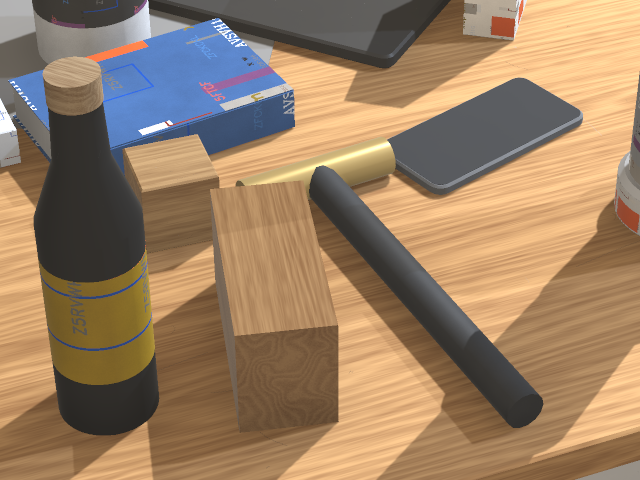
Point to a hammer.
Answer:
[406,271]

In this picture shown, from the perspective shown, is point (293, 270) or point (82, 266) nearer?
point (82, 266)

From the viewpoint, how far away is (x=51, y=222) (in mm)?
947

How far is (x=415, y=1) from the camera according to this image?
55.01 inches

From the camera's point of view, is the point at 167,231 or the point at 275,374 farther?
the point at 167,231

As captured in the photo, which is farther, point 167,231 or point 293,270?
point 167,231

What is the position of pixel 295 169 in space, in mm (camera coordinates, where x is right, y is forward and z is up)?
(-17, 1195, 48)

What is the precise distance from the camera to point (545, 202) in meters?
1.21

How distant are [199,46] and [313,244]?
0.31m

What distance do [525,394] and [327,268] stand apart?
0.19 m

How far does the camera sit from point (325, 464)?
1.01 m

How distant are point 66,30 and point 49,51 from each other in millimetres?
31

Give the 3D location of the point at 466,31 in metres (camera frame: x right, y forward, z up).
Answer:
(0.115, 1.379, 0.163)

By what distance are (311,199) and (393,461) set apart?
10.17 inches

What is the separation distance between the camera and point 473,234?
117.9 cm

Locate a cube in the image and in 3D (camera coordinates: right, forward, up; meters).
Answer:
(172,190), at (-0.095, 1.141, 0.032)

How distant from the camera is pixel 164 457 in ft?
3.33

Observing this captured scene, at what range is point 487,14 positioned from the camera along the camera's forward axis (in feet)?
4.48

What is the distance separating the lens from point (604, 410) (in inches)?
41.04
